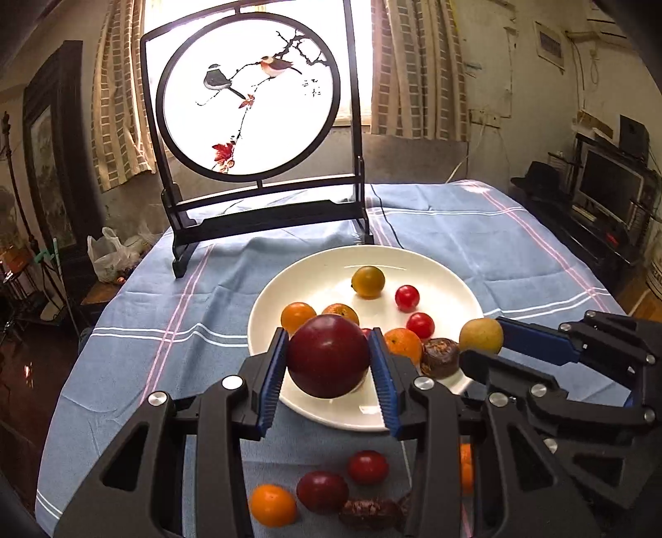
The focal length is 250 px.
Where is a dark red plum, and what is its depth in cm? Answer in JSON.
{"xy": [329, 356], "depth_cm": 10.1}
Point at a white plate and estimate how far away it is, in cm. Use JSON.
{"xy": [331, 265], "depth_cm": 35.2}
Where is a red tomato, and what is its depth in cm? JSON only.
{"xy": [367, 467], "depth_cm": 14.4}
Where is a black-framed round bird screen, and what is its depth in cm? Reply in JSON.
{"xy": [248, 108], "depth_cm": 32.4}
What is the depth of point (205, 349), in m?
0.262
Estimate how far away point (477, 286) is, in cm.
31.6
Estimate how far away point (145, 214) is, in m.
1.047
